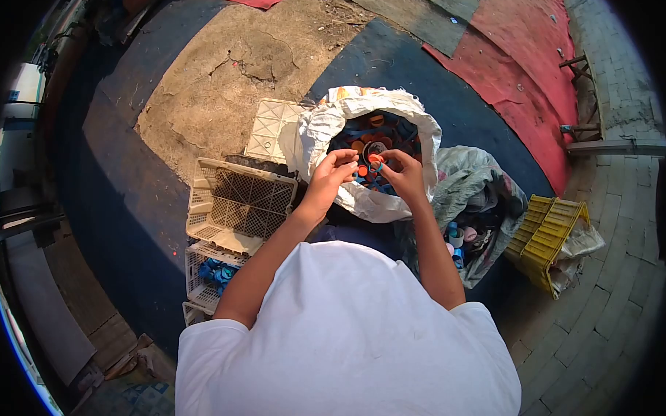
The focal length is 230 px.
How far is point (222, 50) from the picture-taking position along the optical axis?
1.260m

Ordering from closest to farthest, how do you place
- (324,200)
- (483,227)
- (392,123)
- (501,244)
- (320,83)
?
(324,200), (392,123), (501,244), (483,227), (320,83)

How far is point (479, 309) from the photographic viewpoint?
0.305 meters

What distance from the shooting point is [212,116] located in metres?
1.359

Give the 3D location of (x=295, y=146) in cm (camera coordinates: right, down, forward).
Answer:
(-9.5, -15.7, 55.4)

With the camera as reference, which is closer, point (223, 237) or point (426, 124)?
point (426, 124)

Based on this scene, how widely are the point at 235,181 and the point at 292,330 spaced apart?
92.3 cm

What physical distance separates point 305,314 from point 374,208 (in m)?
0.364

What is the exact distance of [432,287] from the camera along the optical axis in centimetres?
39.4

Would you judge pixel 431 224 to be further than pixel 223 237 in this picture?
No

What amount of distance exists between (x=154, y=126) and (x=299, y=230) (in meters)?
1.839

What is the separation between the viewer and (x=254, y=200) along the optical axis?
3.270ft

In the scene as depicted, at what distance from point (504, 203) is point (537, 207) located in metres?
1.140

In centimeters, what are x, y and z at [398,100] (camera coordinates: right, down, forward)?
(15.8, -26.2, 48.5)

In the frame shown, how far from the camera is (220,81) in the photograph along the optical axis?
1334 millimetres

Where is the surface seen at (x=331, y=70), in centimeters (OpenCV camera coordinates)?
(-0.7, -93.9, 132.2)

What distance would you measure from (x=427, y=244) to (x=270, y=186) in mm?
750

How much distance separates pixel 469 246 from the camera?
79.7 cm

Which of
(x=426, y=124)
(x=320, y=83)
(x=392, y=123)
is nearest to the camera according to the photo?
(x=426, y=124)

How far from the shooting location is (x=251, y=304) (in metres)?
0.353

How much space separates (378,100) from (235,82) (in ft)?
4.514

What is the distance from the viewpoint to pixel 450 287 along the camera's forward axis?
0.375m

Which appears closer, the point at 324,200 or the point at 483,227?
the point at 324,200
